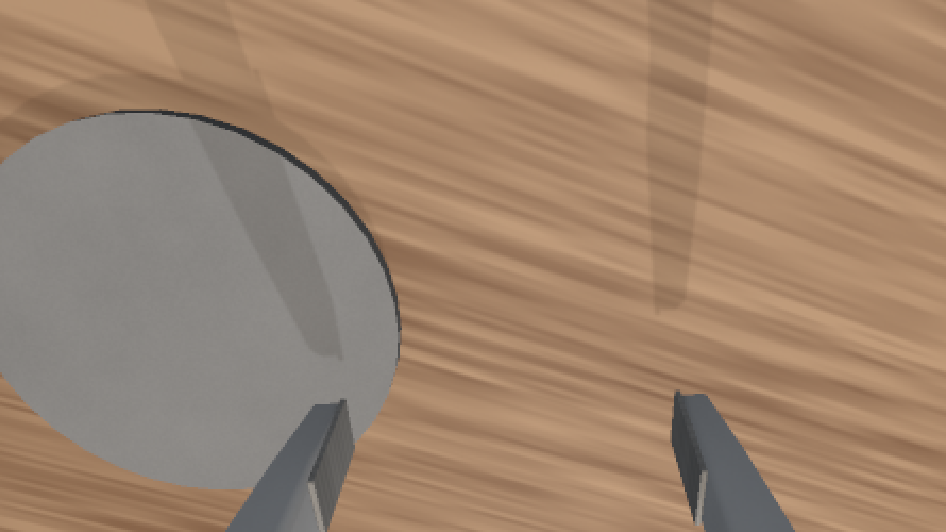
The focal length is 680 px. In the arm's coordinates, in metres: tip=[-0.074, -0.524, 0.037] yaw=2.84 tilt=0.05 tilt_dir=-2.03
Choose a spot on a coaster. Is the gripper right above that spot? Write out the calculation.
Coaster: at (177, 294)
Where the gripper would land: (512, 382)
Offset right in the picture: about -0.071 m
Offset up in the picture: about 0.027 m
Picture right, in the arm's axes = (cos(yaw), sin(yaw)) = (cos(2.84), sin(2.84)) = (-0.955, 0.297)
Picture up, in the arm's axes = (-sin(yaw), cos(yaw)) = (-0.297, -0.955)
Move = offset right * picture right + offset up * picture up = -0.071 * (-0.955, 0.297) + 0.027 * (-0.297, -0.955) = (0.060, -0.047) m
Target = tip + move = (-0.074, -0.524) + (0.060, -0.047) = (-0.014, -0.571) m
Distance to move = sqrt(0.060^2 + (-0.047)^2) = 0.076 m
Lined up (within 0.02 m)? 0.076 >= 0.02, so no
